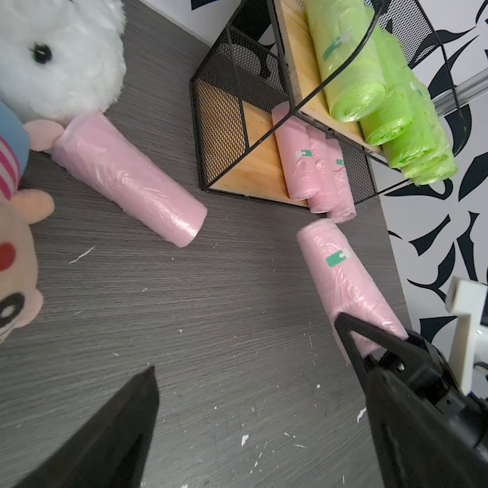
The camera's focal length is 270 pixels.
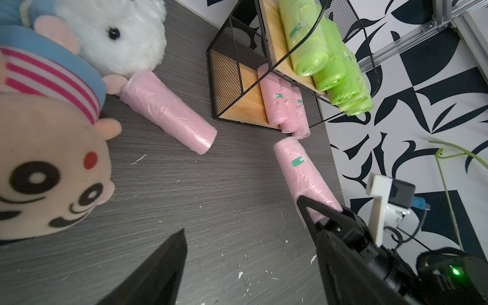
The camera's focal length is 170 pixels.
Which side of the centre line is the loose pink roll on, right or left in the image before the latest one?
left
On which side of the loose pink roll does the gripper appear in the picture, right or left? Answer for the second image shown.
right
